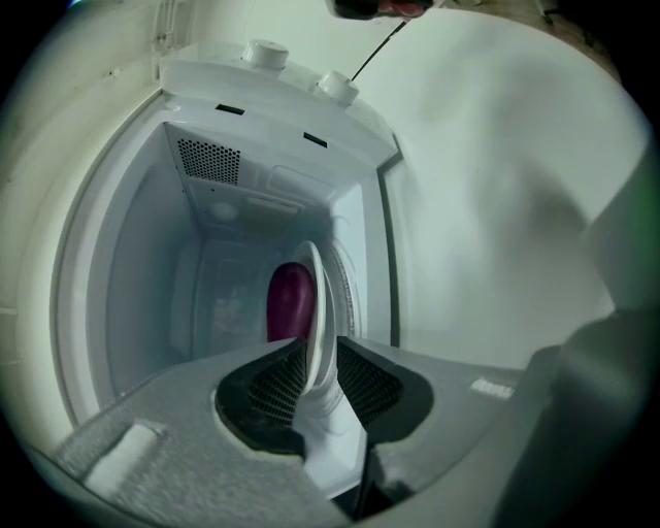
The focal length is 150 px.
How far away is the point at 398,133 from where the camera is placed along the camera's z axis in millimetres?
167

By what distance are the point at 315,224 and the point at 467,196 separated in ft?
0.56

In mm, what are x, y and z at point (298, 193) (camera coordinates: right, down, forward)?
(-33, -72, 161)

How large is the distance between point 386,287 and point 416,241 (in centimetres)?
5.5

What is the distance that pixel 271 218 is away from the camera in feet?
0.66

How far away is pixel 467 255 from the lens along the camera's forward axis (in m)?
0.10

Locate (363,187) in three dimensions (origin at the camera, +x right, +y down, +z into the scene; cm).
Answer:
(3.6, -7.5, 15.0)

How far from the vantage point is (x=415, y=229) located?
0.475ft

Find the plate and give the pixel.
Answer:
[319,297]

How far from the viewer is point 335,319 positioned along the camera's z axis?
0.15 meters

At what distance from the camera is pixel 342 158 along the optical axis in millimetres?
145

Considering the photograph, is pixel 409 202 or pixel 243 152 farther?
pixel 409 202

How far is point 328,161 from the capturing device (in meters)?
0.13

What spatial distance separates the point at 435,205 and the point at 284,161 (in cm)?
14.6

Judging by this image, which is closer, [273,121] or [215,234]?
[273,121]

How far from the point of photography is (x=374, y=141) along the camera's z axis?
14.4 cm

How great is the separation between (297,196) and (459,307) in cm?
18.9

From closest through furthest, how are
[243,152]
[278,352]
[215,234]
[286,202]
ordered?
[278,352] → [243,152] → [286,202] → [215,234]
